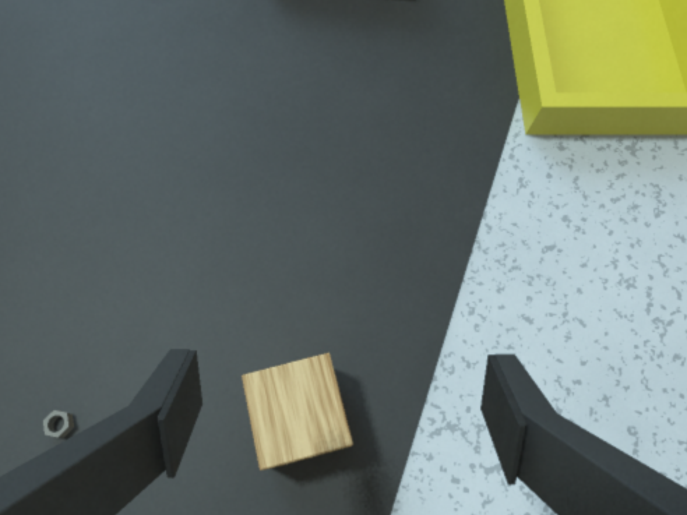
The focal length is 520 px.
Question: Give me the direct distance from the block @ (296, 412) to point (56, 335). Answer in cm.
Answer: 11.9

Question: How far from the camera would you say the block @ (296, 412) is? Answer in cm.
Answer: 18.6

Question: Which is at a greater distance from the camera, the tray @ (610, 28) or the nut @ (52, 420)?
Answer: tray

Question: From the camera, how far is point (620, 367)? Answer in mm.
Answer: 228

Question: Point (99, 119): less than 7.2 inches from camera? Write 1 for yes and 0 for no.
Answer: 0

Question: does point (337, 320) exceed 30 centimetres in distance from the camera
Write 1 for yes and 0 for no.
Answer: 0

